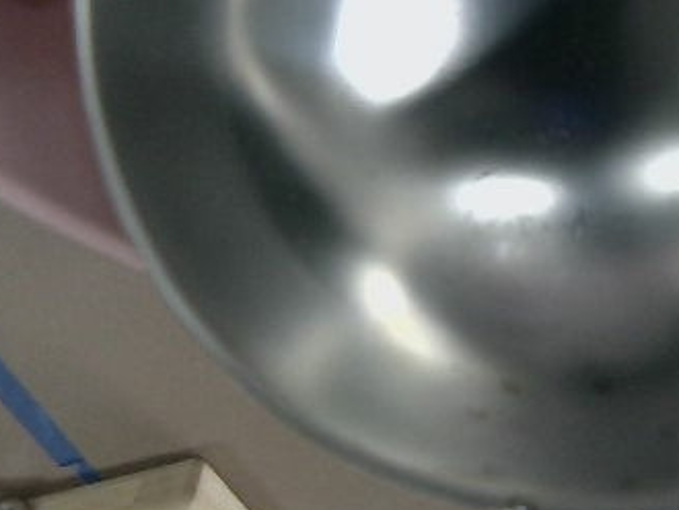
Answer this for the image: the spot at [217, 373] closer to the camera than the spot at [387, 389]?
Nope
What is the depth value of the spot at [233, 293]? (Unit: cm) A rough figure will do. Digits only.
10
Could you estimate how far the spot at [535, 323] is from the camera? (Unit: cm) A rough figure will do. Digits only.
9
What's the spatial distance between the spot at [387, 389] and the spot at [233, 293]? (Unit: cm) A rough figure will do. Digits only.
2
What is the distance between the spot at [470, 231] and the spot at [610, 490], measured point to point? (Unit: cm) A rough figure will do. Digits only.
3
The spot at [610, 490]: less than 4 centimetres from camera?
Nope
